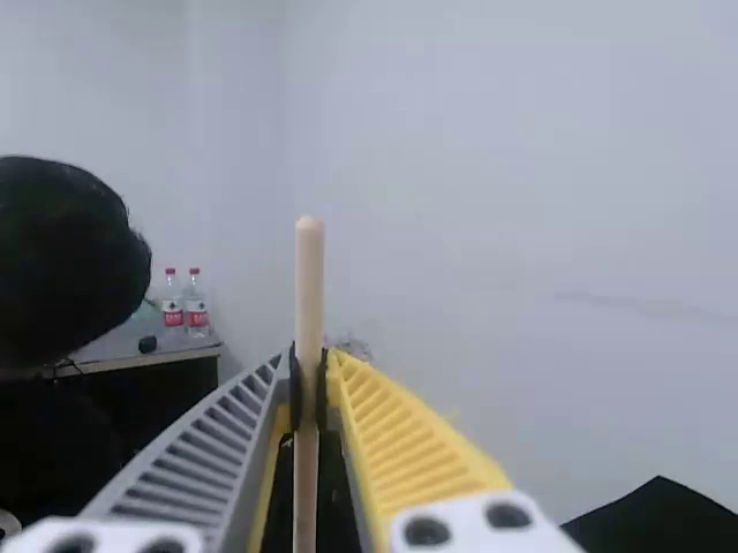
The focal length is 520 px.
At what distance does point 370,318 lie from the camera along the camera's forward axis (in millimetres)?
1098

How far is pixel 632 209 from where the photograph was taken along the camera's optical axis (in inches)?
24.06

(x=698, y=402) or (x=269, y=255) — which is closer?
(x=698, y=402)

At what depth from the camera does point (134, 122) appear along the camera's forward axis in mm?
1568

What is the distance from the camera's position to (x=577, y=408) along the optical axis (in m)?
0.710

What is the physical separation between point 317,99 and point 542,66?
556mm

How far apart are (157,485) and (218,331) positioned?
5.376ft

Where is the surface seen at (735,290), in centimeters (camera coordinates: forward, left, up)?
(53.4, -38.6, -2.2)

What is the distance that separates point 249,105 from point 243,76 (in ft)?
0.268

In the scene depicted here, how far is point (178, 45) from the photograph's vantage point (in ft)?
5.206

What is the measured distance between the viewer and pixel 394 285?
1012 mm

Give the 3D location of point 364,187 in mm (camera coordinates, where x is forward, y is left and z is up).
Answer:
(1029, -18, 161)

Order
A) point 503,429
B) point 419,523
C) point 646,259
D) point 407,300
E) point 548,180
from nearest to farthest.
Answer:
point 419,523
point 646,259
point 548,180
point 503,429
point 407,300

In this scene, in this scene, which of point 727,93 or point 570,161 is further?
point 570,161

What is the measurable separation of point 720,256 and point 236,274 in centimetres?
120.9

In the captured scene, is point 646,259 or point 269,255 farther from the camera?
point 269,255

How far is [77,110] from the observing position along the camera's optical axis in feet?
4.964

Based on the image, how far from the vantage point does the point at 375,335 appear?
1091 mm

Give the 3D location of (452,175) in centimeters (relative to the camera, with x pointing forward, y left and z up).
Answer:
(83.7, -15.4, 14.9)

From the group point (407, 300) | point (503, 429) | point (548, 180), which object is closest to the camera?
point (548, 180)

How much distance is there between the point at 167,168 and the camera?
1.618m

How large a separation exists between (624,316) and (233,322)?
3.832 ft

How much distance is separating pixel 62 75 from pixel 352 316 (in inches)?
43.38
